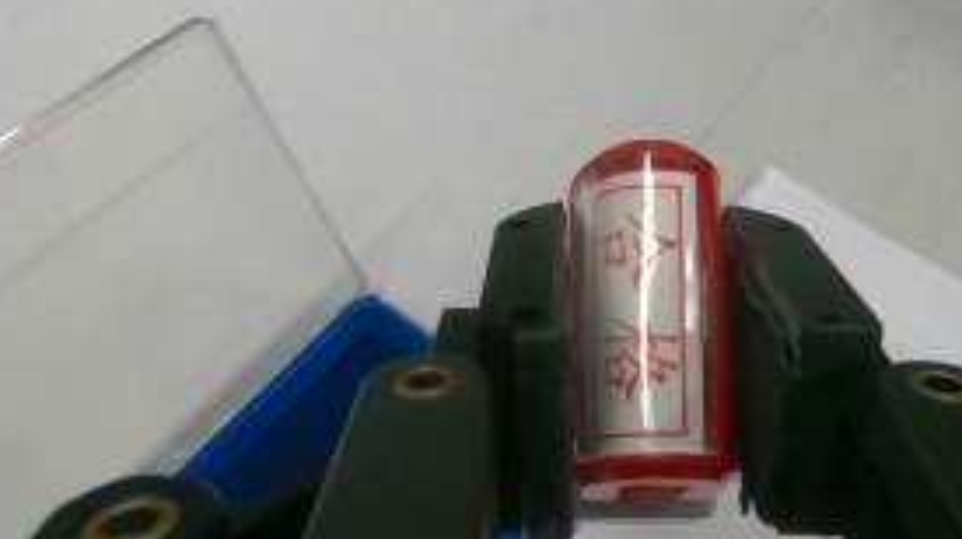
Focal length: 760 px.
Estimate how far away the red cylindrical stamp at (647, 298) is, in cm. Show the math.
Real size ≈ 4.9 cm
Endpoints: (641, 141), (655, 501)
Apparent size = sqrt((655 - 641)^2 + (501 - 141)^2) = 360 px
Distance from the camera = focal length * real size / apparent size = 760 * 4.9 / 360 = 10.3 cm
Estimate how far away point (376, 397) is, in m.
0.076
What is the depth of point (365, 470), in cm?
6.6
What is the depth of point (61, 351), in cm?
21.9
